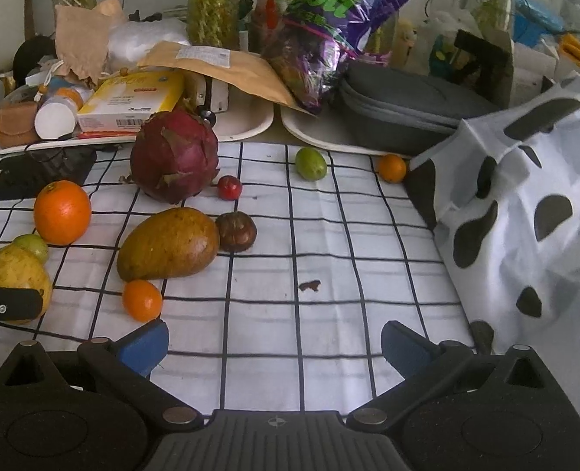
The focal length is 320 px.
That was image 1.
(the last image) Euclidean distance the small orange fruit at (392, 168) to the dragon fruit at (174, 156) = 8.1 inches.
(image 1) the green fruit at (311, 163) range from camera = 11.6 inches.
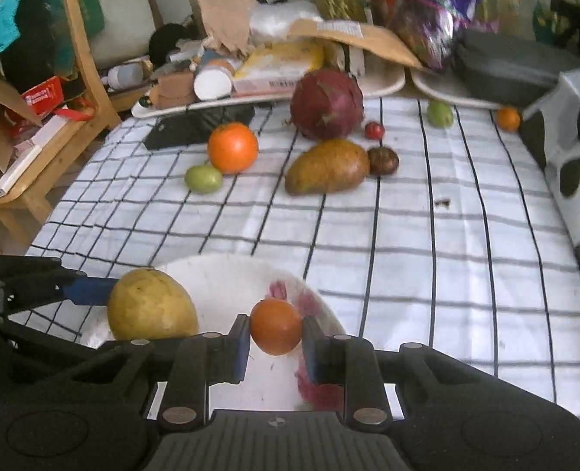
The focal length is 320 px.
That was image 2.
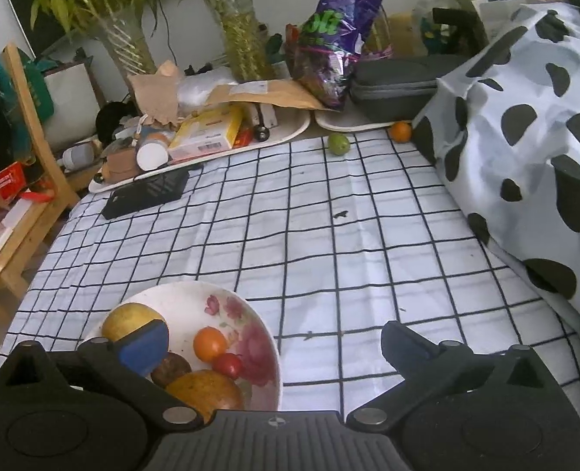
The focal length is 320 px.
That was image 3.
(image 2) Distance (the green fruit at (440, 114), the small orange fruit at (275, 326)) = 11.6 inches.
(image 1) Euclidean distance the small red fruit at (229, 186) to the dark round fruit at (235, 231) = 2.1 inches.
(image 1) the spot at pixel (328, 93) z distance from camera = 13.4 inches.
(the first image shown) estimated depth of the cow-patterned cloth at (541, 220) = 8.4 inches.
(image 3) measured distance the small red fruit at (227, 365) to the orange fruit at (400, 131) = 13.6 inches.
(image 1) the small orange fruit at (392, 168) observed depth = 12.2 inches.
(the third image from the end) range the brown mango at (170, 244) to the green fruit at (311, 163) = 6.0 inches.
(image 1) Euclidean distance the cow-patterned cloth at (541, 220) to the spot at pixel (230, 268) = 10.1 inches.
